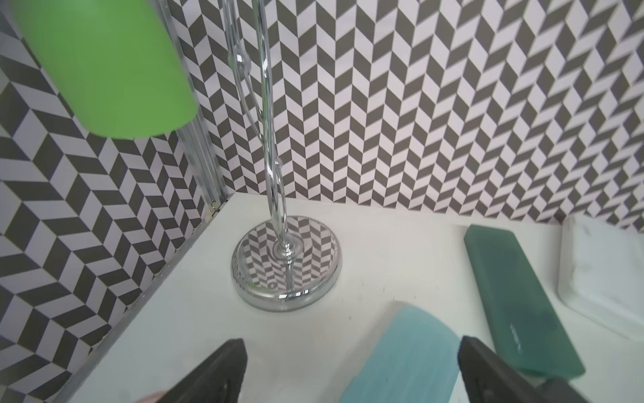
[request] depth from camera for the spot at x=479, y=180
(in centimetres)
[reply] The camera is 41.4 cm from the spot at x=479, y=180.
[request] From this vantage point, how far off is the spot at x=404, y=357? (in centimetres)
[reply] That's 23.0 cm.
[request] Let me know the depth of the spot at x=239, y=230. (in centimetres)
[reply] Depth: 35.8 cm.
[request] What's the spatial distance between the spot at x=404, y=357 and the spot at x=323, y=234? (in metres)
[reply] roughly 0.172 m
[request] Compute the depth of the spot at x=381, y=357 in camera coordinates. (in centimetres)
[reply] About 22.9 cm.
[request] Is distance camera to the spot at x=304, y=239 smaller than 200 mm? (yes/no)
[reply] No
